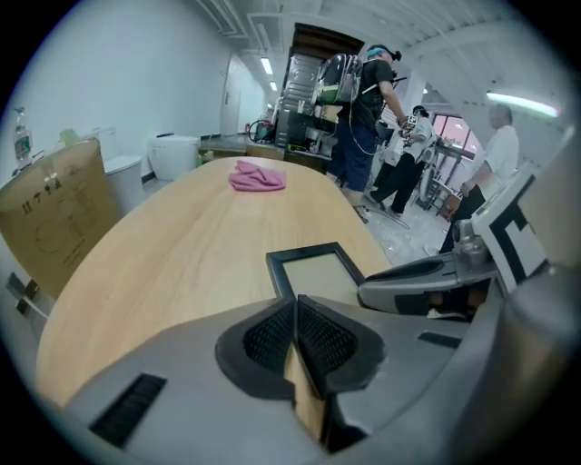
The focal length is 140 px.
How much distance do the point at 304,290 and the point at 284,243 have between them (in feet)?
0.26

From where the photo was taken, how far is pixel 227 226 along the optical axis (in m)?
0.20

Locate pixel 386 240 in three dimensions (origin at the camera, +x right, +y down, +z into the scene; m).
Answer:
(0.838, 0.094, 1.102)

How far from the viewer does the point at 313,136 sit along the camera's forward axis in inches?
92.91

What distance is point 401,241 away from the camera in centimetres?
116.2

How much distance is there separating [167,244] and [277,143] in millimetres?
2574

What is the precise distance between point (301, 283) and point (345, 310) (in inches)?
2.95

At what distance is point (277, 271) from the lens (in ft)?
0.48

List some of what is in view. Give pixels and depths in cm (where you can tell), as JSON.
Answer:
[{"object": "pink cloth", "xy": [256, 177], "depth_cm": 33.7}, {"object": "cardboard box", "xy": [54, 218]}]

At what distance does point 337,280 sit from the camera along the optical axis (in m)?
0.15

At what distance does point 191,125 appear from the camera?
1582mm

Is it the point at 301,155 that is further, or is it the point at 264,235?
the point at 301,155

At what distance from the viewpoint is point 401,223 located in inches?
58.82

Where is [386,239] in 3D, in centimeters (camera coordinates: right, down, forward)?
(84.8, 8.7, 111.5)

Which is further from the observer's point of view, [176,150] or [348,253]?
[176,150]

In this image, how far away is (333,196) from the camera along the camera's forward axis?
388mm

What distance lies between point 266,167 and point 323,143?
2.19m
